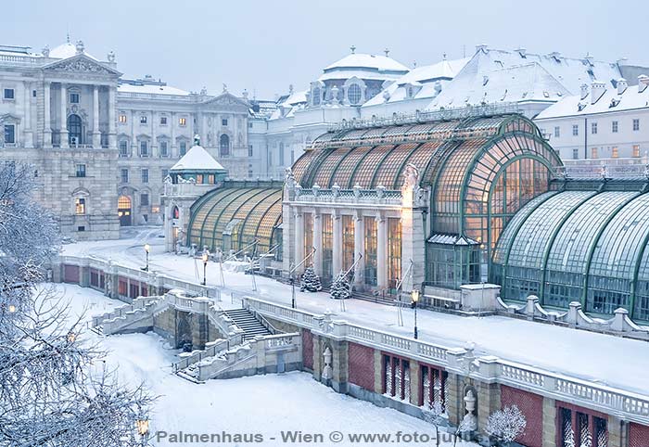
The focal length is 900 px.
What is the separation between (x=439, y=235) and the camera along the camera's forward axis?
57.5m

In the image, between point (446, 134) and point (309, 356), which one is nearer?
point (309, 356)

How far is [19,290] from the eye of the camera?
2388cm

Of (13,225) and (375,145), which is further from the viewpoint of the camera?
(375,145)

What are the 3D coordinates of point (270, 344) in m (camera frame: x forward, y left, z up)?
(50.91, 3.08, -6.86)

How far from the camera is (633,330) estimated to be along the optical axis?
146ft

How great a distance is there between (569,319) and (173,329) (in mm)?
27775

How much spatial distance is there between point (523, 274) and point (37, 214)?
43.6 m

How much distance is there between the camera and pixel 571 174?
6144 centimetres

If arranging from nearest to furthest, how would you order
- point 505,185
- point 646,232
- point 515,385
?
point 515,385, point 646,232, point 505,185

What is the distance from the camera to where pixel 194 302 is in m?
59.0

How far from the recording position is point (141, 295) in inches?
2921

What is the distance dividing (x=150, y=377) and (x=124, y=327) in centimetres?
1632

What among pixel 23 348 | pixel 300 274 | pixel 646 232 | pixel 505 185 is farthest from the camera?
pixel 300 274

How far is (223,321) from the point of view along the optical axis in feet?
181

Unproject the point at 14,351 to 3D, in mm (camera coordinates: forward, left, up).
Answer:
(17781, 6145, -2544)

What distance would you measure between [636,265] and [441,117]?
2323cm

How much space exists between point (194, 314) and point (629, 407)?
3389cm

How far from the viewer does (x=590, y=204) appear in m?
53.6

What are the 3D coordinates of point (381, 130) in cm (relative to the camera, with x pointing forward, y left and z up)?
(7206, -458, 748)

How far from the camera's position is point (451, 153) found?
5959cm

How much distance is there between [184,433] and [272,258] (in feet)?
120
